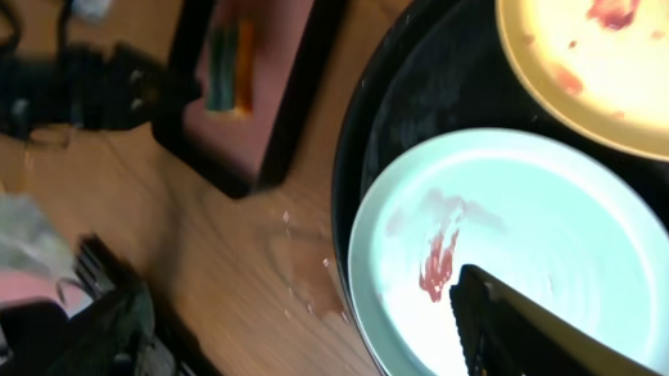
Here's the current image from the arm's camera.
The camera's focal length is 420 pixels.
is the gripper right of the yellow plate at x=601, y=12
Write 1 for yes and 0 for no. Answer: 0
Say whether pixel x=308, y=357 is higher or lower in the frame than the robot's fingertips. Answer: Lower.
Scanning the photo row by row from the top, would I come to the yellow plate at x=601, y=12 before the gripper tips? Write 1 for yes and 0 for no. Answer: 1.
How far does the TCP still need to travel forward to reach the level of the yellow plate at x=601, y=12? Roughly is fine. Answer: 6 in.
